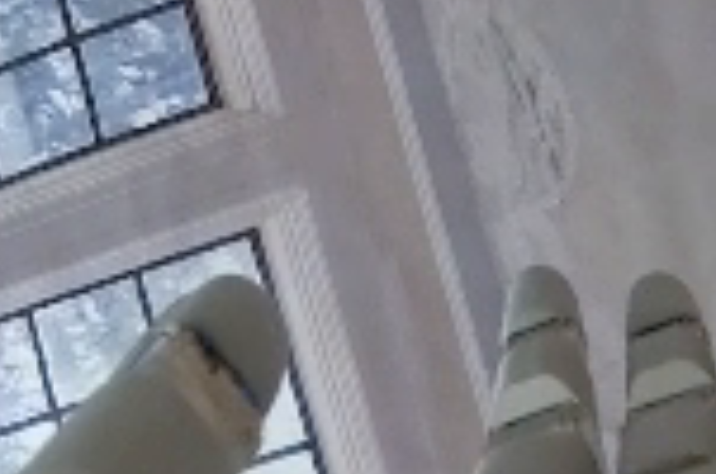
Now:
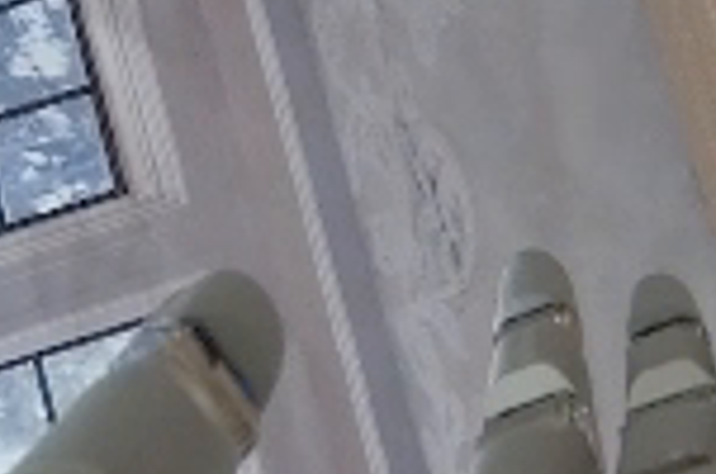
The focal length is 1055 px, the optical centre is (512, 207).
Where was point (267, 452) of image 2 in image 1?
[363, 369]
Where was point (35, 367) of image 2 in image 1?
[136, 282]
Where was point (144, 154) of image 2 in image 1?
[238, 65]
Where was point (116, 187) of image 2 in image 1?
[210, 100]
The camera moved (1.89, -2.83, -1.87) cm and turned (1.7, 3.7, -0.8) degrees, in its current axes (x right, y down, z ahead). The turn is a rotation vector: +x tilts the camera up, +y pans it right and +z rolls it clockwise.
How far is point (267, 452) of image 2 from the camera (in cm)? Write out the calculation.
Match in image 1: (363, 369)
Lens distortion: small, but non-square pixels can throw off triangulation
Depth by eye ~ 56.7 cm
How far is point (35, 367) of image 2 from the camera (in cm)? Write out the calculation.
Match in image 1: (136, 282)
Lens distortion: small, but non-square pixels can throw off triangulation
Depth by eye ~ 57.0 cm
